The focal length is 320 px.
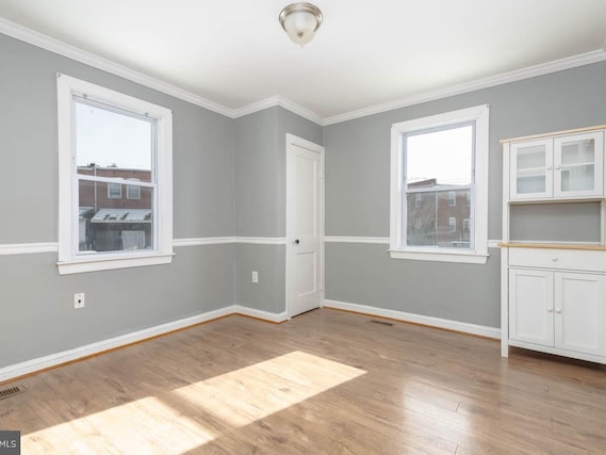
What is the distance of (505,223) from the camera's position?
2869 millimetres

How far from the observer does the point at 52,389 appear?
2057 millimetres

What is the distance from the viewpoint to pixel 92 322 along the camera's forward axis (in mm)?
2617

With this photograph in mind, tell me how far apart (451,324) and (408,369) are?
1189mm

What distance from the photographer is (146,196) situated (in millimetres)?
3119

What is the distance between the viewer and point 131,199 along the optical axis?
2997mm

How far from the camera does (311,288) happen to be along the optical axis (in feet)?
13.7

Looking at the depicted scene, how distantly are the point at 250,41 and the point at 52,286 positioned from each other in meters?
2.45

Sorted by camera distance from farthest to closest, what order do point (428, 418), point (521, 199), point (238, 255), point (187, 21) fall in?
1. point (238, 255)
2. point (521, 199)
3. point (187, 21)
4. point (428, 418)

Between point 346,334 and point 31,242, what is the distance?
9.29 feet

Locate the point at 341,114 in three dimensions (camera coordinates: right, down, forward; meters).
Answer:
(0.49, -1.45, 4.13)

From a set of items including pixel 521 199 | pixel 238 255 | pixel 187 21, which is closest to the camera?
pixel 187 21

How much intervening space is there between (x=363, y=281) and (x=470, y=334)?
1.24 m

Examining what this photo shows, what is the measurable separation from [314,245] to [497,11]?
287 centimetres

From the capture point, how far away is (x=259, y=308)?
12.4ft

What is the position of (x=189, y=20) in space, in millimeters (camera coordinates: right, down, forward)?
(-807, -1458, 2211)

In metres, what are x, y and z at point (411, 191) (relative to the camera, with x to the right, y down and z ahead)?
(1.25, -0.42, 3.77)

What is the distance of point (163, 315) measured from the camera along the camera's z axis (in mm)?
3175

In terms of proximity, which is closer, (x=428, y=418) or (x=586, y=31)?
(x=428, y=418)

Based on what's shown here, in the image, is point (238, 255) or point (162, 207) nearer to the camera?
point (162, 207)

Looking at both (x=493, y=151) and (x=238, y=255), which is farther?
(x=238, y=255)

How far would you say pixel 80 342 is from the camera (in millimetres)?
2542

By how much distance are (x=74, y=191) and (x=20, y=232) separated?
485mm
